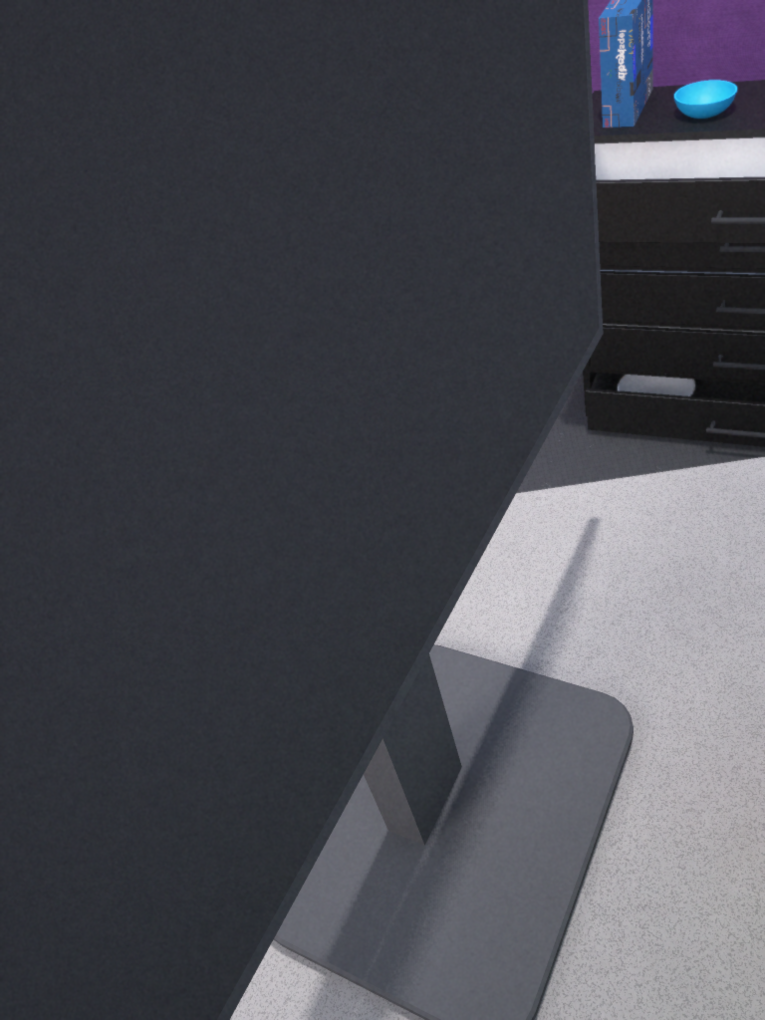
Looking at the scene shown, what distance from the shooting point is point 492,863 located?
0.509m

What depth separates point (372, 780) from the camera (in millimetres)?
490

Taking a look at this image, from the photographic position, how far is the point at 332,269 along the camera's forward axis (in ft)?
1.006

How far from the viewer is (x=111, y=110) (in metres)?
0.212

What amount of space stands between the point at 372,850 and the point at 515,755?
10.6cm

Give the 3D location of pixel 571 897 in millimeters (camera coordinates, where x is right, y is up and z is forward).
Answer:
(104, -214, 486)

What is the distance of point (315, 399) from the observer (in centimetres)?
31.3

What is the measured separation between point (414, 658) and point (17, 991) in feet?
0.763

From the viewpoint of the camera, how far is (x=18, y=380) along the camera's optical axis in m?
0.204

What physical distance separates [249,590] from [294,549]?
0.089 ft

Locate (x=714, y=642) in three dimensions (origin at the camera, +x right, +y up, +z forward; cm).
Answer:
(22.3, -8.9, 59.3)

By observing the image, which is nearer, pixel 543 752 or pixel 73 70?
pixel 73 70

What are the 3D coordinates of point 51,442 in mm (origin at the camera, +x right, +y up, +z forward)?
(-81, 16, 215)

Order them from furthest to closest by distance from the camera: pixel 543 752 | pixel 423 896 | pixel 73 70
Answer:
1. pixel 543 752
2. pixel 423 896
3. pixel 73 70

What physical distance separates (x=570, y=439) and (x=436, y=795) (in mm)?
1713

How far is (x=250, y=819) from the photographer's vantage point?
1.079ft

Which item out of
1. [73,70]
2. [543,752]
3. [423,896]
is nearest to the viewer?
[73,70]

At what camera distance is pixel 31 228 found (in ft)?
0.653

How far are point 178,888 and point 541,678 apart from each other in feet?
1.120

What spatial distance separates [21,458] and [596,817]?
418 mm

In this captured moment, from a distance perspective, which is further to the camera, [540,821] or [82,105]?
[540,821]

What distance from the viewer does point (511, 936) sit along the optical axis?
0.478 m
